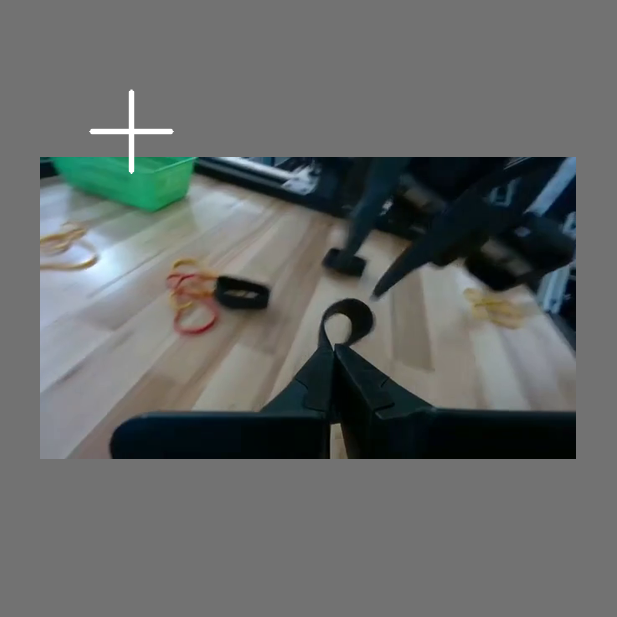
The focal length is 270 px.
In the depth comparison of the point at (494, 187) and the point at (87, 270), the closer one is the point at (494, 187).
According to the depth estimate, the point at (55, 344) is 0.193 m from the camera.
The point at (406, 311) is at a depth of 0.316 m.
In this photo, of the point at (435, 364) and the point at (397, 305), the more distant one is the point at (397, 305).
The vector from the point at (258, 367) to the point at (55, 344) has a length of 0.145 m.
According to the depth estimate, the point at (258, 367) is 0.215 m from the camera.
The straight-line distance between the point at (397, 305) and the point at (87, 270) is 0.324 m.
